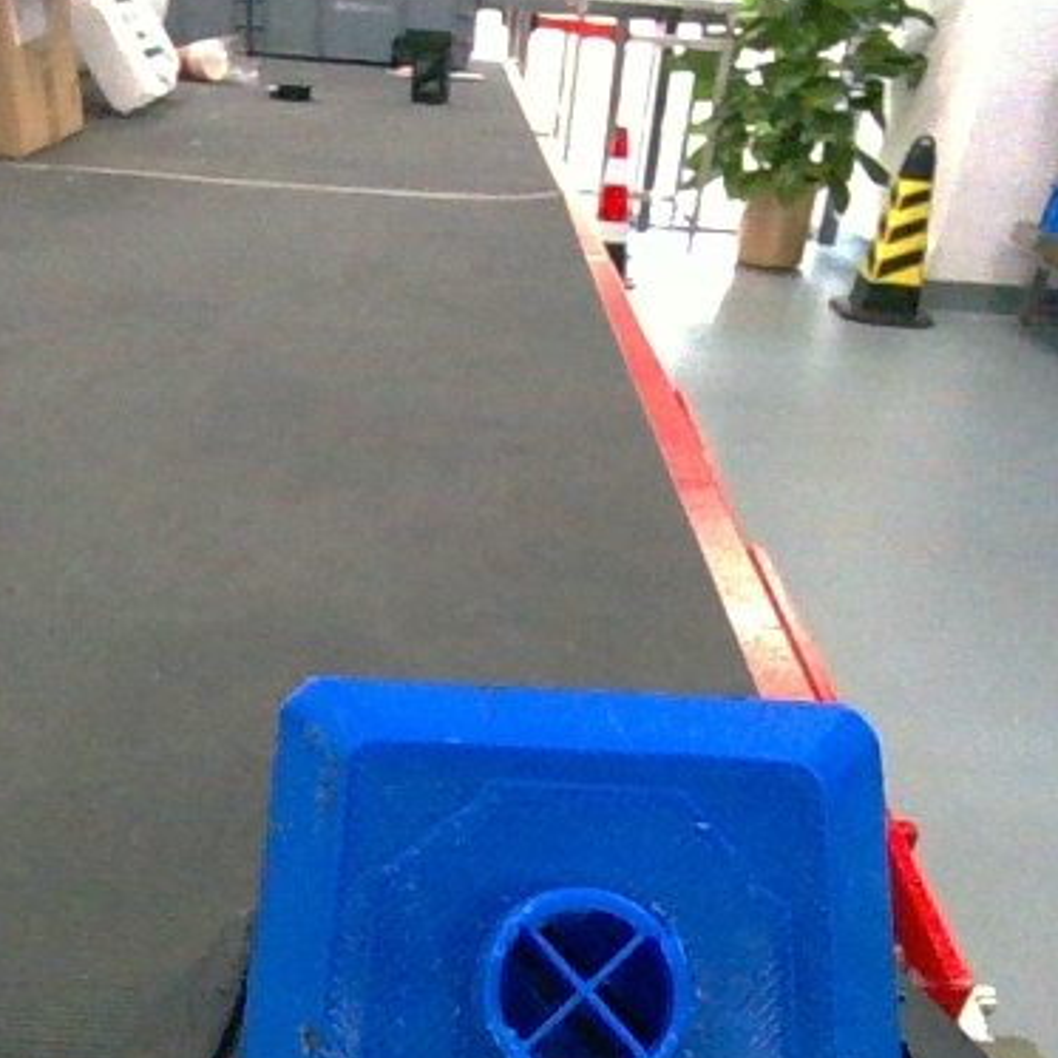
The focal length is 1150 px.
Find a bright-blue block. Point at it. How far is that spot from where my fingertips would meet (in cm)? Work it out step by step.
Where the fingertips would meet: at (549, 930), depth ≈ 10.0 cm
Bright-blue block: at (571, 1053), depth ≈ 7.2 cm
Forward = object depth - fingertip depth = 7.2 - 10.0 = -2.8 cm
Right of the fingertips ≈ -0.1 cm
Down from the fingertips ≈ 0.1 cm
Distance = √(forward² + right² + down²) = √((-2.8)² + (-0.1)² + 0.1²) = 2.8 cm
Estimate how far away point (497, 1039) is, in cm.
7.0
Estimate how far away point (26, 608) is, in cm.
57.5
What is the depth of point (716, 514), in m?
0.726
